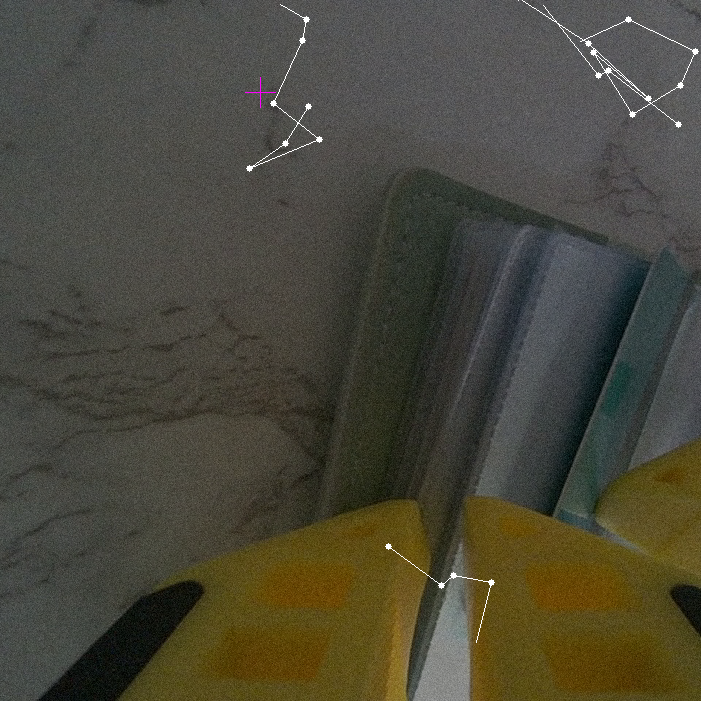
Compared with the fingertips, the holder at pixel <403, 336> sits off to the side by 0.5 cm to the left.
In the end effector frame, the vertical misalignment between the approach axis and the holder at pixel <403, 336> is 3.0 cm up.
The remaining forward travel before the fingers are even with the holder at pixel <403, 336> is 1.1 cm.
